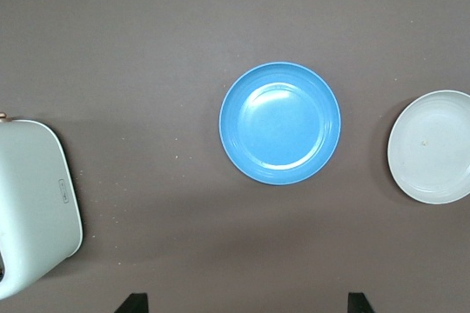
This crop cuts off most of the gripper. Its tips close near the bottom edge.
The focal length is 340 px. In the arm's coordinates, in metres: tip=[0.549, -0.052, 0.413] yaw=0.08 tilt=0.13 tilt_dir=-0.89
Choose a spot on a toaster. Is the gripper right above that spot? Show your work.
Toaster: at (28, 208)
Spot straight below the gripper: (247, 163)
Gap right in the picture ≈ -0.281 m
Gap up in the picture ≈ -0.028 m
Picture right, in the arm's axes = (cos(yaw), sin(yaw)) = (cos(0.08), sin(0.08)) = (0.997, 0.080)
Picture up, in the arm's axes = (-sin(yaw), cos(yaw)) = (-0.080, 0.997)
Move = gap right · picture right + gap up · picture up = -0.281 · (0.997, 0.080) + (-0.028) · (-0.080, 0.997) = (-0.278, -0.050) m
Target = tip + move = (0.549, -0.052) + (-0.278, -0.050) = (0.271, -0.102) m
Distance to move = √((-0.278)² + (-0.050)²) = 0.282 m
Lined up (within 0.02 m)? 0.282 ≥ 0.02, so no
